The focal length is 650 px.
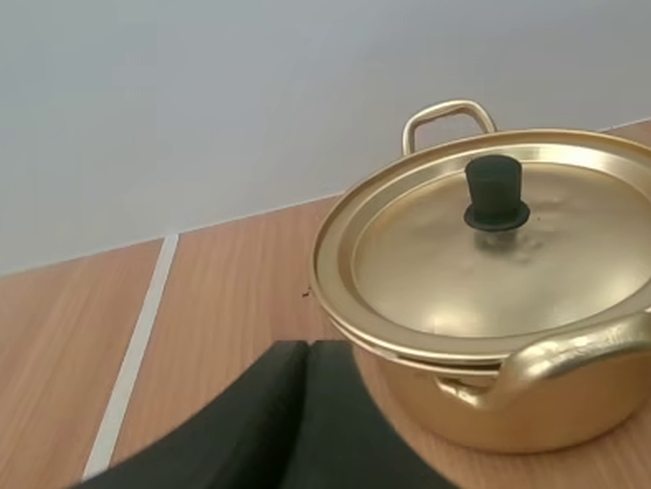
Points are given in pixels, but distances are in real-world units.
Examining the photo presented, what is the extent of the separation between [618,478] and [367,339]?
11.3cm

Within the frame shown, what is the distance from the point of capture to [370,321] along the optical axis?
241mm

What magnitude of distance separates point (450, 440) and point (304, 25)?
0.924 feet

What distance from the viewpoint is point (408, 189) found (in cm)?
32.7

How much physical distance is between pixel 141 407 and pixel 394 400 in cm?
13.5

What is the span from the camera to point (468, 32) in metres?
0.428

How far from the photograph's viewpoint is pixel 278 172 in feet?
1.596

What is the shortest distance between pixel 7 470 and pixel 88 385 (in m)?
0.057

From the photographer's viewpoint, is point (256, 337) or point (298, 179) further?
point (298, 179)

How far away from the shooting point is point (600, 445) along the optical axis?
0.256 m

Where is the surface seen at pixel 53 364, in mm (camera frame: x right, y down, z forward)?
(-161, 71, 402)

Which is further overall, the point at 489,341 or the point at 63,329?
the point at 63,329

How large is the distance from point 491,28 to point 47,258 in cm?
37.8

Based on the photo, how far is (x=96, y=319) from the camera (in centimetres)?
43.2

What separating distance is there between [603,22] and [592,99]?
0.059m

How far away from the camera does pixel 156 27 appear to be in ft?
1.375

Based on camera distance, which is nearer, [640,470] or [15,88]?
[640,470]

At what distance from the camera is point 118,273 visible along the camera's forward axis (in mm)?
479

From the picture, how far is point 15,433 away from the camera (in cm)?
35.6

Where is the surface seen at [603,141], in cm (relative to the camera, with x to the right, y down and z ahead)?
(13.8, -5.1, 30.5)

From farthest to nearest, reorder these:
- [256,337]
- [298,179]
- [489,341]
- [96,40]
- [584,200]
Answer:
1. [298,179]
2. [96,40]
3. [256,337]
4. [584,200]
5. [489,341]

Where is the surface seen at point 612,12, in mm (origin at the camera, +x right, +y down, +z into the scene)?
(199, -161, 421)

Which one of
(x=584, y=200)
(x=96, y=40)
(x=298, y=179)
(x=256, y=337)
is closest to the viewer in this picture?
(x=584, y=200)
